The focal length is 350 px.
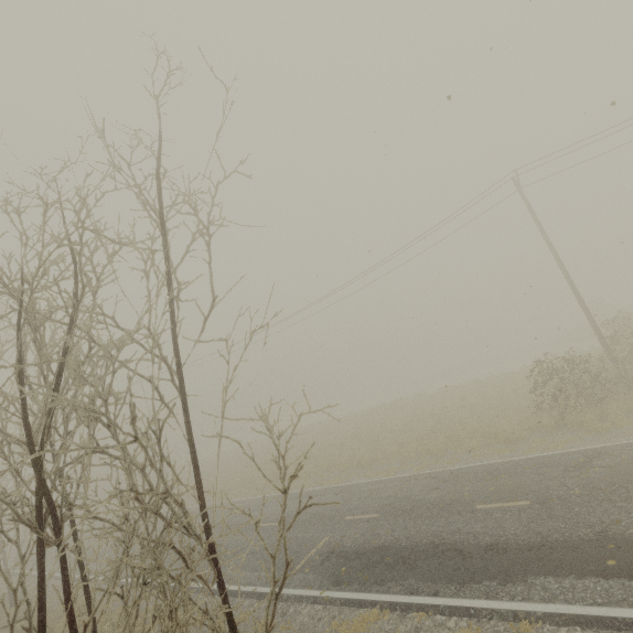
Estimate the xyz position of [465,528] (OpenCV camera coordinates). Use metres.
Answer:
(4.11, 5.84, 9.92)

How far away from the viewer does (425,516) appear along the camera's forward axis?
1140cm

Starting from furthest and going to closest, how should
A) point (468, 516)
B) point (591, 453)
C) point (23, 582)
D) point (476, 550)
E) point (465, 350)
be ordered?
1. point (465, 350)
2. point (591, 453)
3. point (468, 516)
4. point (476, 550)
5. point (23, 582)

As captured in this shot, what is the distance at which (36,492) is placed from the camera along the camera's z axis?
13.6 ft

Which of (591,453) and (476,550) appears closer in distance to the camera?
(476,550)

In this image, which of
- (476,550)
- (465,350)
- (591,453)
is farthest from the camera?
(465,350)

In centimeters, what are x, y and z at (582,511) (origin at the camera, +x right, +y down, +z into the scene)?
(649, 474, 879)

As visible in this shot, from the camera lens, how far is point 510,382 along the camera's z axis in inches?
1017

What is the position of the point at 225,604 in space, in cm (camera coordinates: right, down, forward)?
(-116, 366, 460)

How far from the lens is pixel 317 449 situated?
2822cm

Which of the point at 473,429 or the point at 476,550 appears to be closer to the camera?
the point at 476,550

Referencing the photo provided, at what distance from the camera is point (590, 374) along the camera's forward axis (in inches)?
620

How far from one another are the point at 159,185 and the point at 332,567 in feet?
36.7

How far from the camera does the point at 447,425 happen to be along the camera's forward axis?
2039 centimetres

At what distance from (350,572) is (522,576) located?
4.52 m

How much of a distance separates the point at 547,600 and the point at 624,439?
26.1 ft

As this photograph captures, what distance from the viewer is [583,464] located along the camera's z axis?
431 inches

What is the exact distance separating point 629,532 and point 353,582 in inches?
255

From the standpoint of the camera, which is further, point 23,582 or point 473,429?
point 473,429

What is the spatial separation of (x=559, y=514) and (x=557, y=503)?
21.2 inches

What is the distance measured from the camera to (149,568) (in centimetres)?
437

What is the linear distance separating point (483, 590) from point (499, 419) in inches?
490
